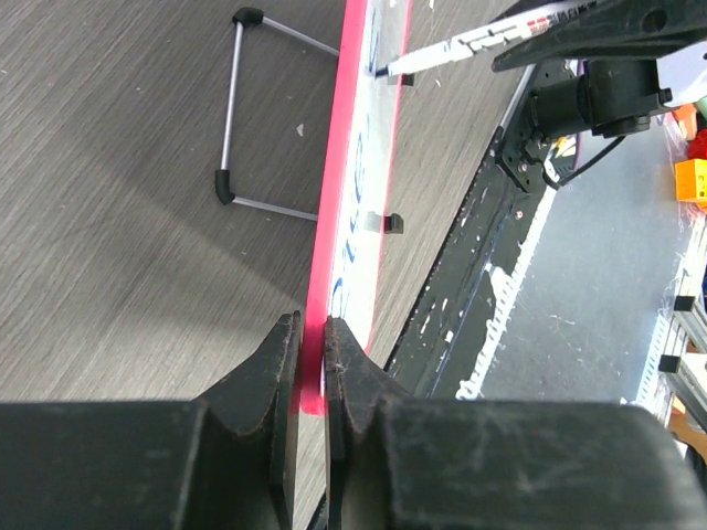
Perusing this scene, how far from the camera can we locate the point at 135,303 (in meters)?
0.313

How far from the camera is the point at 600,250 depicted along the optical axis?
27.30 inches

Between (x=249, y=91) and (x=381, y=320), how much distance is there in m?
0.230

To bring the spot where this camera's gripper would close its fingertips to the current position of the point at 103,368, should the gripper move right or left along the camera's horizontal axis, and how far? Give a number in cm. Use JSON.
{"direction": "left", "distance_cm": 15.0}

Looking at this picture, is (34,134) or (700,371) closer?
(34,134)

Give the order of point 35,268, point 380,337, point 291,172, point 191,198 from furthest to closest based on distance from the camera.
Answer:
point 380,337, point 291,172, point 191,198, point 35,268

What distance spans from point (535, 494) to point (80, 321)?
1.054 ft

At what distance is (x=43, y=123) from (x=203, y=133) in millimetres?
105

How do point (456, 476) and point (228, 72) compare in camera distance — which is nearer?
point (456, 476)

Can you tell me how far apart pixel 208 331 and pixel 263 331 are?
0.149 ft

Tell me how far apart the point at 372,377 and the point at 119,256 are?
0.882 ft

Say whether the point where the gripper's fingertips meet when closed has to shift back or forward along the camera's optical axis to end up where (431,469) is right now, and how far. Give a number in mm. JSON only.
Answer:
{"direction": "back", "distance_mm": 115}

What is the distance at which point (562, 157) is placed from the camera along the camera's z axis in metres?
0.637

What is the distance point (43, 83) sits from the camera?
282mm

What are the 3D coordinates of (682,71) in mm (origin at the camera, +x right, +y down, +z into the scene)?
(299, -177, 458)

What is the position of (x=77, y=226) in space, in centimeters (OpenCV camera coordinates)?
(-17.7, -2.5, 29.3)

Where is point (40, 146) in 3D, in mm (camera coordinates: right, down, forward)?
(-195, -74, 281)

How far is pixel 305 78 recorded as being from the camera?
402mm

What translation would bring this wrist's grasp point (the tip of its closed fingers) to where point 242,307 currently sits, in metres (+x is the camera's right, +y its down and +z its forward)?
(-0.071, 0.014, 0.213)

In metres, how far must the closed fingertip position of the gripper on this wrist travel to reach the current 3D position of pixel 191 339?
0.217

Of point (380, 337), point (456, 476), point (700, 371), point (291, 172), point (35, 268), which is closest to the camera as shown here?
point (456, 476)

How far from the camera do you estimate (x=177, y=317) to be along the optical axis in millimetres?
330

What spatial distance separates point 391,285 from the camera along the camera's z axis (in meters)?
0.455

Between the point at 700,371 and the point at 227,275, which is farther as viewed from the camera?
the point at 700,371

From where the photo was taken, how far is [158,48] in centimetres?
32.7

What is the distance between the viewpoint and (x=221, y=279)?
0.351 m

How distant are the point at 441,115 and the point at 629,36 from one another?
0.321 metres
